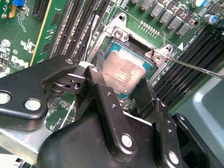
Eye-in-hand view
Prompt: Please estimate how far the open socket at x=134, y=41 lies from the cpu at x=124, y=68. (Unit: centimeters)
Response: 2.8 cm

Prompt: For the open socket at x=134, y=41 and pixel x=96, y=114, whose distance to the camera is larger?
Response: the open socket at x=134, y=41

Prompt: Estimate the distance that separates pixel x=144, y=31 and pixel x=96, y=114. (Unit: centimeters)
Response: 9.7 cm

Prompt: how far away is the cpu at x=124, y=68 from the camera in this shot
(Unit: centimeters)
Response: 14.5 cm

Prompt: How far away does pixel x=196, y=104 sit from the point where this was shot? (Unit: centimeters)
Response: 15.8 cm

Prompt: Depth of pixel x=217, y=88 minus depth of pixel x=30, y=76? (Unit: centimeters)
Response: 7.8 cm

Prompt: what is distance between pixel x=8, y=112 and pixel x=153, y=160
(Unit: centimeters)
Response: 6.7 cm

